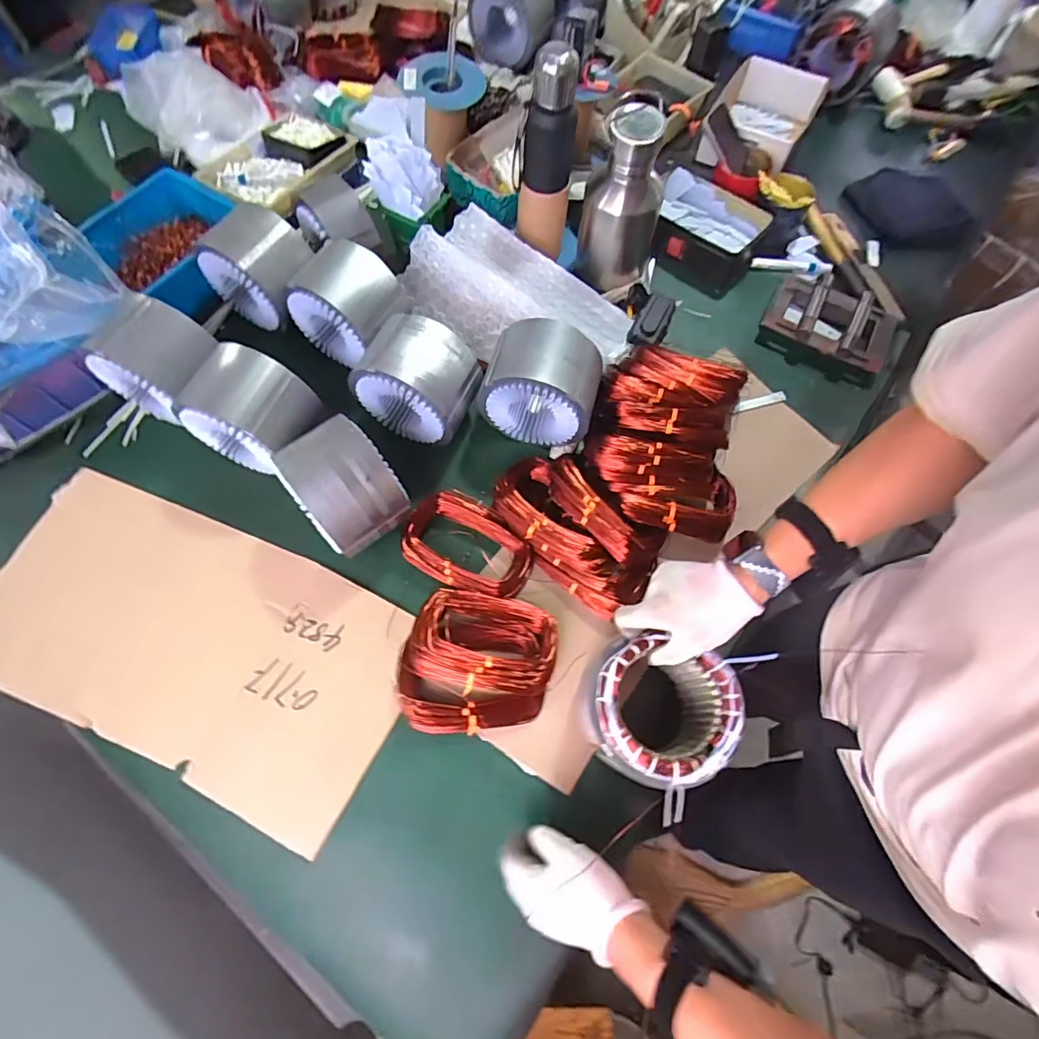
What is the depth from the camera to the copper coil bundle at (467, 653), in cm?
63.1
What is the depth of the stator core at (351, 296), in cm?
76.8
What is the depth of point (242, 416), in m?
0.636
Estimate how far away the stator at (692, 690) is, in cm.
55.1
